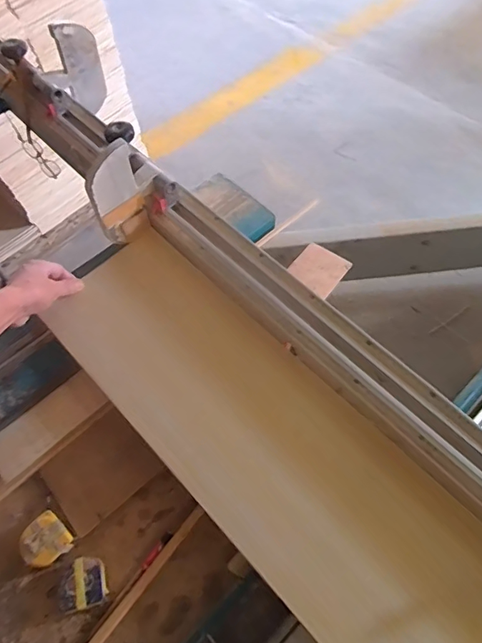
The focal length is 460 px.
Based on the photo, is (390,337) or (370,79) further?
(370,79)

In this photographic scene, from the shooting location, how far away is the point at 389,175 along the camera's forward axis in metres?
1.77

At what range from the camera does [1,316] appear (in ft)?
1.83

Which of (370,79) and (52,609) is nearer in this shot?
(52,609)

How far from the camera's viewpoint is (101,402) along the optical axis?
0.64 metres

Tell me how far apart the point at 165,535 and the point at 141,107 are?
5.930ft

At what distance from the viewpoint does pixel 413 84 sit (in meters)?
2.04

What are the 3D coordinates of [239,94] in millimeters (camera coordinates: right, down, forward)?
(-5, -960, 1968)

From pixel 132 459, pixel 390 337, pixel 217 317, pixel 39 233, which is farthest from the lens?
pixel 39 233

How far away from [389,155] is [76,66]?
1.36m

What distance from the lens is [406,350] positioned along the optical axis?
1.45m

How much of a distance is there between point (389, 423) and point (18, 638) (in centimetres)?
49.3

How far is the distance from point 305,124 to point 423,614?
1777 millimetres

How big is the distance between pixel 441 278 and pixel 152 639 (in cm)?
130.8

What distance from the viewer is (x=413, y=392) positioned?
1.834ft

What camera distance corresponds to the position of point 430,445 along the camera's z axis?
1.737 ft

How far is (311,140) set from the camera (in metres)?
1.84

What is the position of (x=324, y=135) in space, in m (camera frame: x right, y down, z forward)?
(0.334, -0.743, 1.858)

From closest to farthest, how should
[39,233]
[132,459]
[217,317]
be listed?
[132,459]
[217,317]
[39,233]

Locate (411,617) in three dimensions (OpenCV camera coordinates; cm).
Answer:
(17.9, 31.0, 48.7)

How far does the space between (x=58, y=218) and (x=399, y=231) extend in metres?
1.13

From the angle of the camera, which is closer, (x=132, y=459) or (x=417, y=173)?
(x=132, y=459)

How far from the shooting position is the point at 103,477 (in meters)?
0.61
